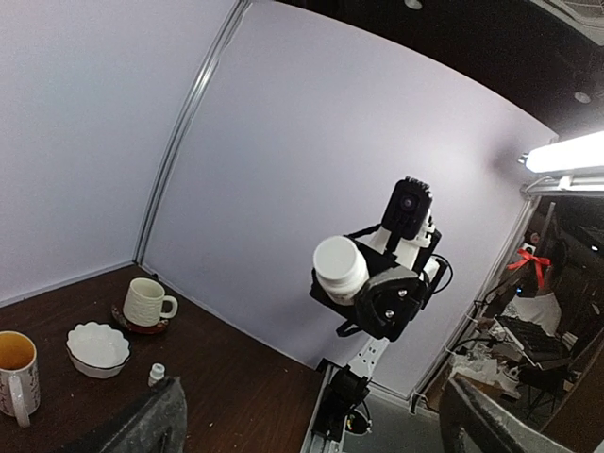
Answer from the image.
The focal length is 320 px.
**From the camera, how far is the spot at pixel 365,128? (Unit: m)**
0.818 m

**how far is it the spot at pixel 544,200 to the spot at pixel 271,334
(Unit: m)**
0.887 m

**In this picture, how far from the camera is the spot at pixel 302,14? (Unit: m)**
0.804 m

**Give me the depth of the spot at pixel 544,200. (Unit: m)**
0.694 m

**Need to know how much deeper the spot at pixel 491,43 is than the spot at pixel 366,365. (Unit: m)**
1.521 m

